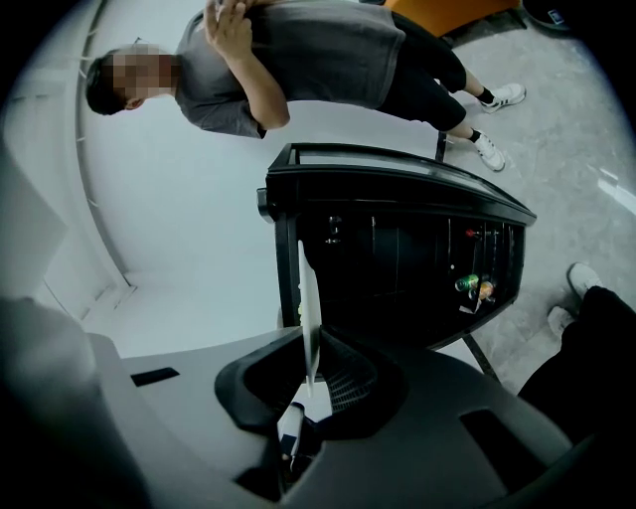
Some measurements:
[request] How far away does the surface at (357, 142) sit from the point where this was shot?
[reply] 67.2cm
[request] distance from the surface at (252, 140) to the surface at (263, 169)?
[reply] 16.0cm
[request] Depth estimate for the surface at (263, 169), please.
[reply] 68.0cm
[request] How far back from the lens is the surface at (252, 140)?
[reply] 61.2cm
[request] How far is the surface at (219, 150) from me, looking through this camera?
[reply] 60.1cm
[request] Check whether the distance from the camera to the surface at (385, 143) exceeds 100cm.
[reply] Nope
